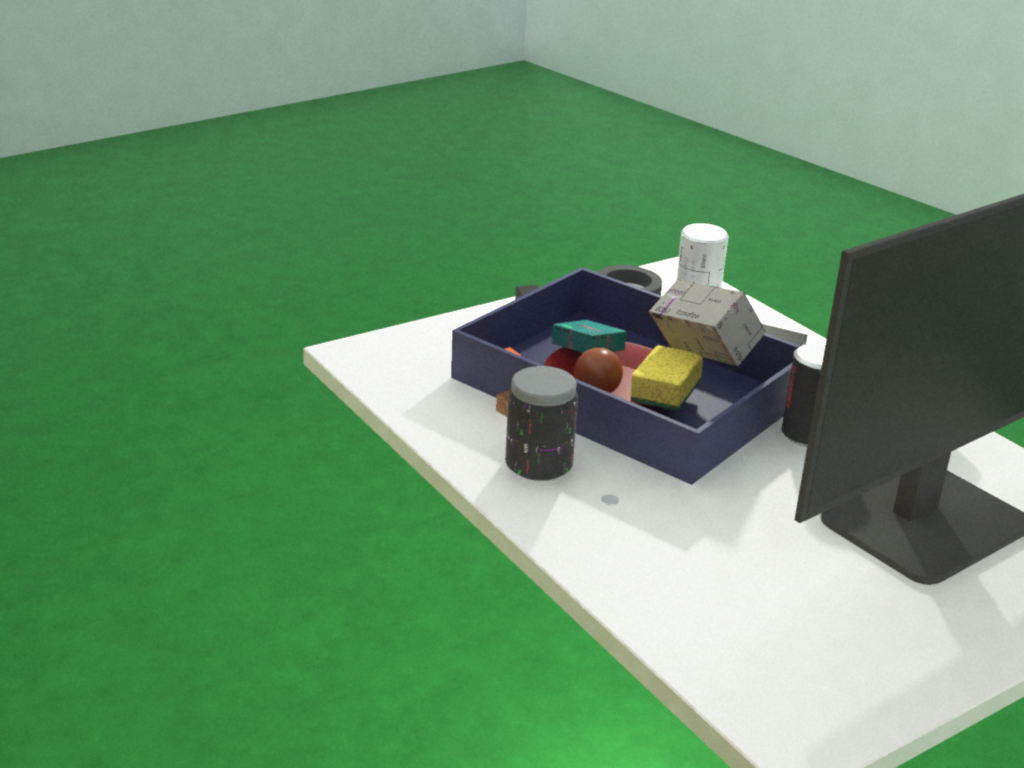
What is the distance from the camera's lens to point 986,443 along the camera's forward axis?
5.787 feet

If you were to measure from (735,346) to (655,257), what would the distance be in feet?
8.501

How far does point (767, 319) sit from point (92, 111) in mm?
3668

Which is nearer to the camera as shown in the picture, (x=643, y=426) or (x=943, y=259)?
(x=943, y=259)

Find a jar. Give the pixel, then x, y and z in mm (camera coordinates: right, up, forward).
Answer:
[541,423], at (35, -48, 1590)

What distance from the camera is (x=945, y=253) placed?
1357mm

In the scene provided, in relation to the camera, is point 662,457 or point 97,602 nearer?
point 662,457

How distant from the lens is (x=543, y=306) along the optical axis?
1970 millimetres

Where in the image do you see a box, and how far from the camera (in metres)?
(708, 321), 1.727 metres

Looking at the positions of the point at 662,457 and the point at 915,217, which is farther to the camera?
the point at 915,217

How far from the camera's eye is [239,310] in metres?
3.829

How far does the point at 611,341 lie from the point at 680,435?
27.1 centimetres

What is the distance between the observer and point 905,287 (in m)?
1.337

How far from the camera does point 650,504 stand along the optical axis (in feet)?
5.253

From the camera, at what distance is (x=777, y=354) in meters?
1.848

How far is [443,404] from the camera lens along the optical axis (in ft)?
5.877

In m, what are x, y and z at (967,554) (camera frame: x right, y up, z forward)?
(0.525, -0.196, 1.522)

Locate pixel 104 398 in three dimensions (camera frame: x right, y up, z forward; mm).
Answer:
(-1034, -37, 3355)

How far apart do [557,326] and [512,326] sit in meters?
0.078
